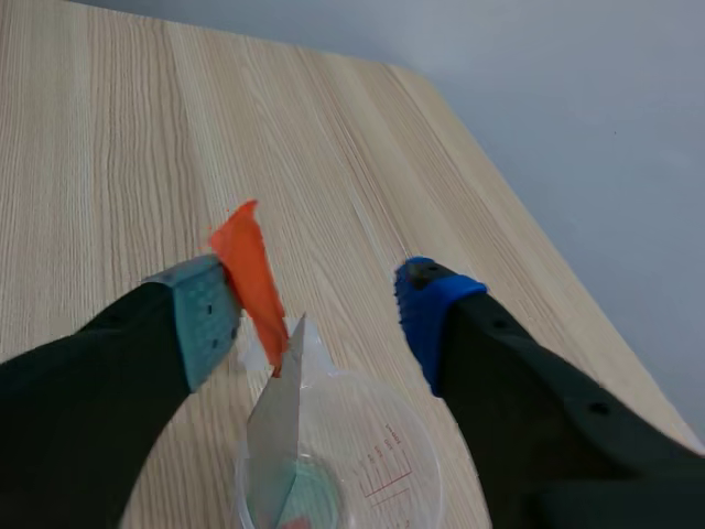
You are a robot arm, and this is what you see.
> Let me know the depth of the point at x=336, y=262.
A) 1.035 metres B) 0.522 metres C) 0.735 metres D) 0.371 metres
D
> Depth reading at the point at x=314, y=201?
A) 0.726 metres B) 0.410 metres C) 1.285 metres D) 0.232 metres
B
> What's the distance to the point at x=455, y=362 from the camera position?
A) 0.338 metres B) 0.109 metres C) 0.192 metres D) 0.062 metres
B
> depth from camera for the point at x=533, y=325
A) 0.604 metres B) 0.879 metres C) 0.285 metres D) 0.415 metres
D
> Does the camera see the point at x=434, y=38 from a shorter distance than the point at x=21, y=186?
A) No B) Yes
A
